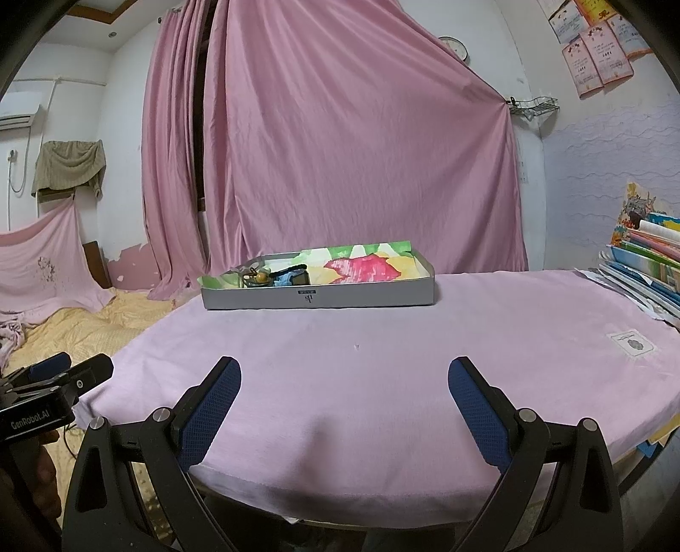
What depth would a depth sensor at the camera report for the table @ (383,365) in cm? Somewhere near 21.1 cm.
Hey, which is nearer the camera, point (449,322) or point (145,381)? Pretty sure it's point (145,381).
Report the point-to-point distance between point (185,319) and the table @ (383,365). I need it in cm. Approximately 28.8 cm.
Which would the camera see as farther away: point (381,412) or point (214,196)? Point (214,196) is deeper.
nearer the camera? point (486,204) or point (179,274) It looks like point (486,204) is nearer.
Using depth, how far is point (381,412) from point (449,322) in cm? 15.0 cm or so.
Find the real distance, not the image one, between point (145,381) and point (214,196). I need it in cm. 114.3 cm or so.
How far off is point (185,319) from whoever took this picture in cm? About 32.9 cm from the camera.
